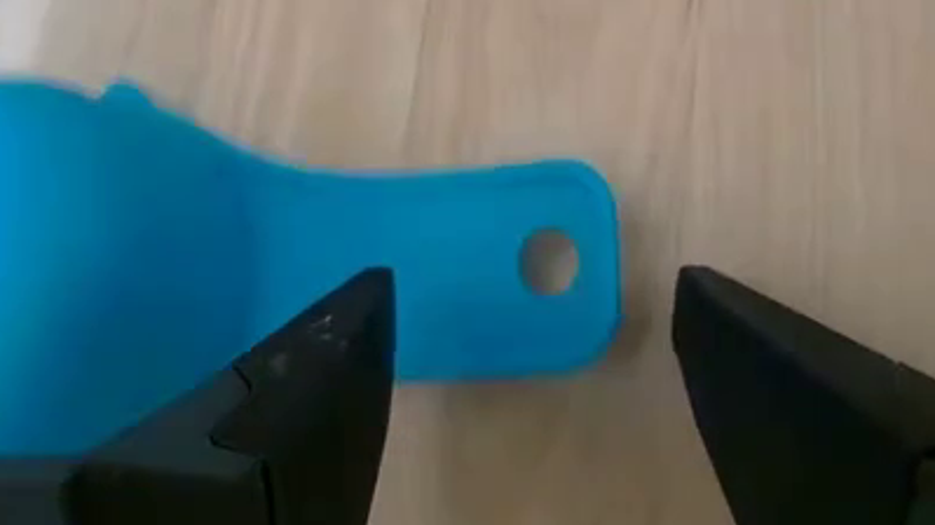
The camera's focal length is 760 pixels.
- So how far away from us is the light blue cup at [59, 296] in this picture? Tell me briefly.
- Approximately 10.9 centimetres.
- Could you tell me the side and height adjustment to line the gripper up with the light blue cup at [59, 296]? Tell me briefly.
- Roughly 6.8 centimetres left and 0.2 centimetres up.
